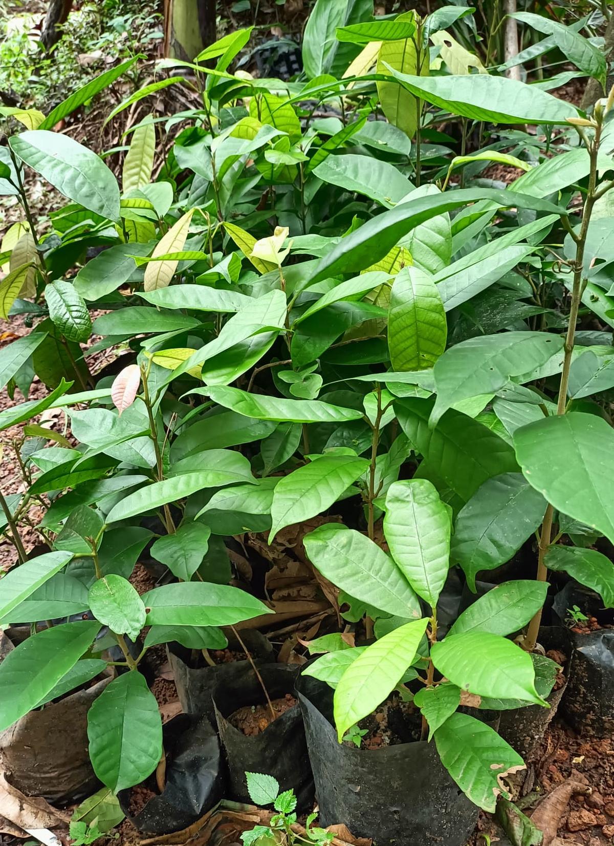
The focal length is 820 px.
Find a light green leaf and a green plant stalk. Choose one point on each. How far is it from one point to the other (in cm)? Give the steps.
Light green leaf: at (486, 99), depth: about 70.3 cm
Green plant stalk: at (565, 369), depth: about 77.4 cm
Gap in the image plane: about 24.4 cm
Depth gap = 77.4 - 70.3 = 7.1 cm
Total distance = sqrt(gap in the image plane^2 + depth gap^2) = sqrt(24.4^2 + 7.1^2) = 25.4 cm
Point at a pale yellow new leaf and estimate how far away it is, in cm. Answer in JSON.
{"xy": [164, 247], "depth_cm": 109.8}
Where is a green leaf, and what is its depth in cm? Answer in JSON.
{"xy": [409, 219], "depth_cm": 66.1}
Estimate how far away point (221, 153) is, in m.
1.154
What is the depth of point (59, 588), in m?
0.927
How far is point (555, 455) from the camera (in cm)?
67.3
